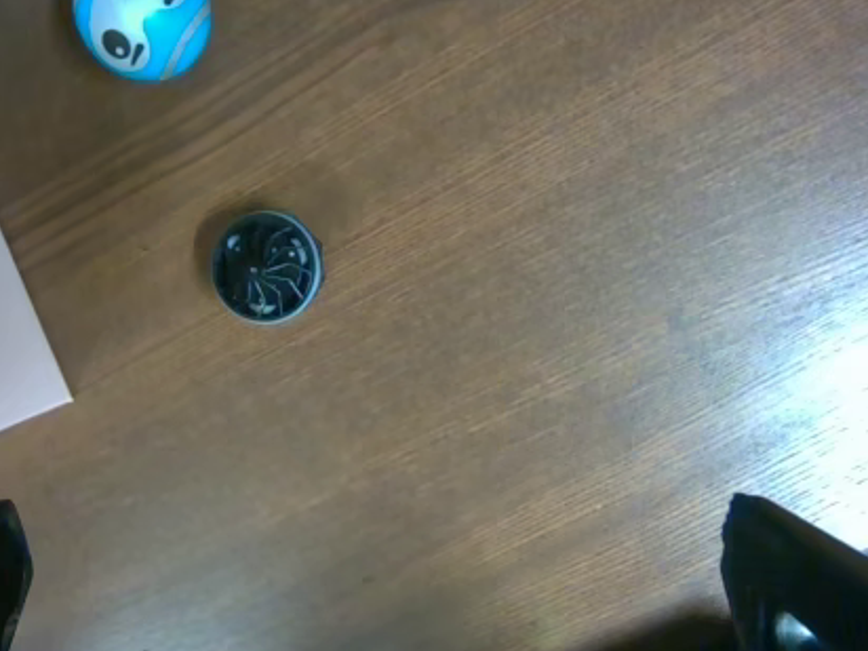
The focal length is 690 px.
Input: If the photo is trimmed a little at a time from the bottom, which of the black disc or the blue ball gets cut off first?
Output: the black disc
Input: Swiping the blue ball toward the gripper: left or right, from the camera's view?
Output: right
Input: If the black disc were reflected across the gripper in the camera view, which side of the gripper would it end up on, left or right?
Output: right
